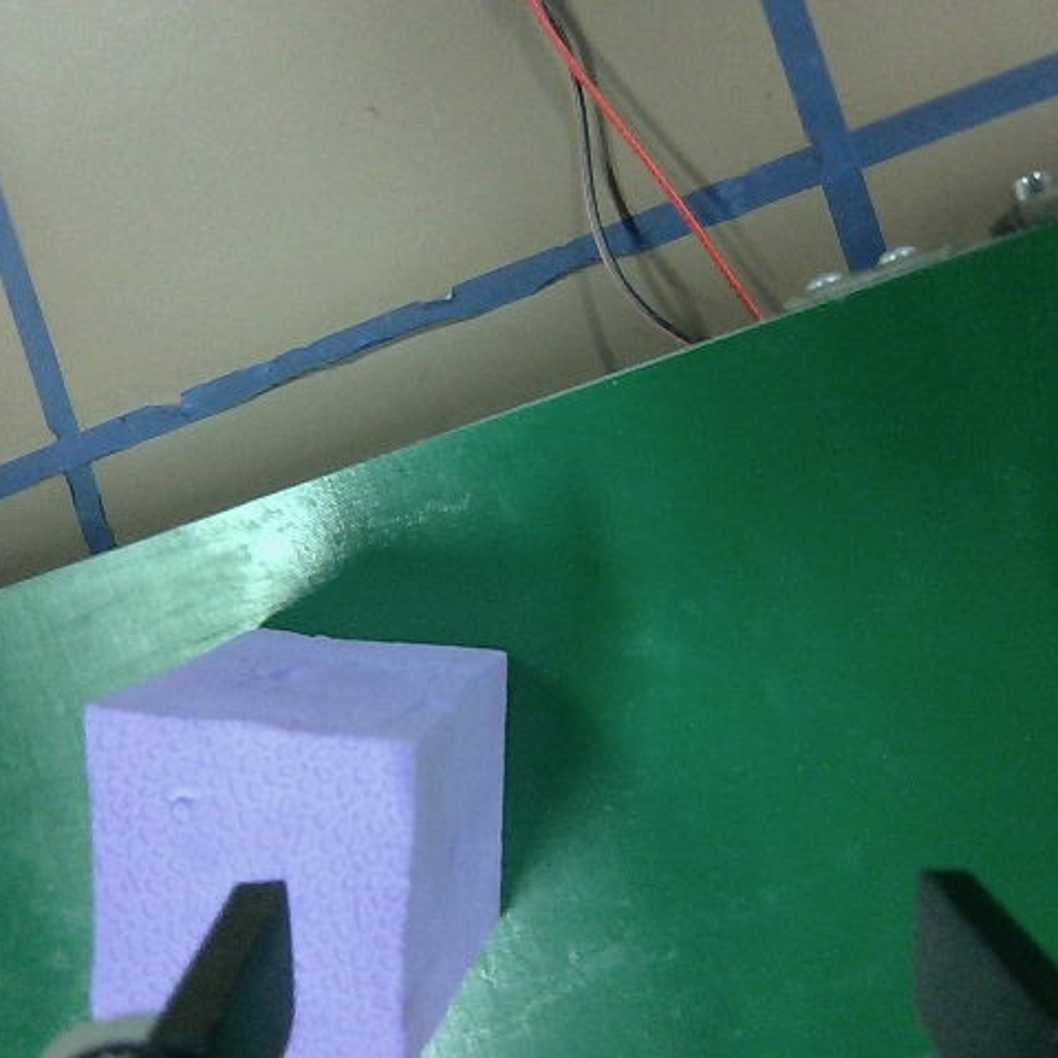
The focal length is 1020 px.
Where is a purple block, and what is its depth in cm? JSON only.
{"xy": [331, 765], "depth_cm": 17.0}
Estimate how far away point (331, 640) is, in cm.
22.2
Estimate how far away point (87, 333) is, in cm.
30.8
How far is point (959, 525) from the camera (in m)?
0.193
